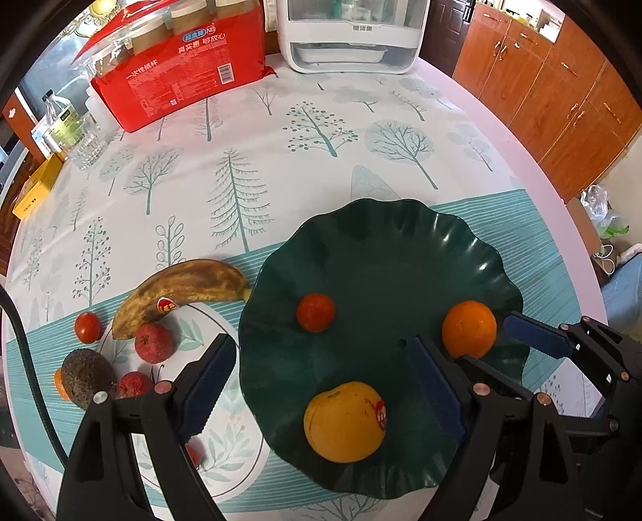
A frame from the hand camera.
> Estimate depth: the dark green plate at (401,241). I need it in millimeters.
roughly 203 millimeters
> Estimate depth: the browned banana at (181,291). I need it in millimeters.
roughly 170 millimeters
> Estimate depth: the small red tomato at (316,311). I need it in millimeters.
roughly 166 millimeters
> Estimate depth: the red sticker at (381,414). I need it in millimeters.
roughly 127 millimeters
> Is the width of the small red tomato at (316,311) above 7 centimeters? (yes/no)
no
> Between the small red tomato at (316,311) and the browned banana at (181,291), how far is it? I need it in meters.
roughly 0.106 meters
